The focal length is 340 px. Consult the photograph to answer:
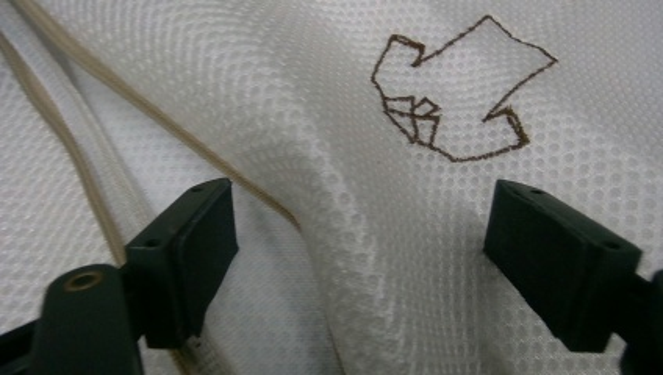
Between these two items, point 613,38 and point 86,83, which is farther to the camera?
point 613,38

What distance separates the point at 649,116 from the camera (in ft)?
0.393

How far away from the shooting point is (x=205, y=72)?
91 millimetres

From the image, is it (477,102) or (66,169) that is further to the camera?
(477,102)

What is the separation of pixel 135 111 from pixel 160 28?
0.026 m

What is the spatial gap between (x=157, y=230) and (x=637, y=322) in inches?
3.46

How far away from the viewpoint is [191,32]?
0.091m

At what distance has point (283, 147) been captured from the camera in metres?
0.088

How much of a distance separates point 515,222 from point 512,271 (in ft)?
0.037

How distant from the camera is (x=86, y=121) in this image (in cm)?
10.1

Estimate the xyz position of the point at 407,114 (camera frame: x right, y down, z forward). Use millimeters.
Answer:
(28, -26, 122)

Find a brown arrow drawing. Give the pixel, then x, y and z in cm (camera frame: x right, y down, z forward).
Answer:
[454, 94], at (4.6, -3.4, 12.6)

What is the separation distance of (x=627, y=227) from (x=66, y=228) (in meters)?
0.149

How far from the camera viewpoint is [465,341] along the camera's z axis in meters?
0.082

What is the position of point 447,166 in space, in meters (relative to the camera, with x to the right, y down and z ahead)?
(0.034, -0.006, 0.098)

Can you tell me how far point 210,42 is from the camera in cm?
9.0

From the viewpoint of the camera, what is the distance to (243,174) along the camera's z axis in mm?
98

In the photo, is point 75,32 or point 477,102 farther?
point 477,102
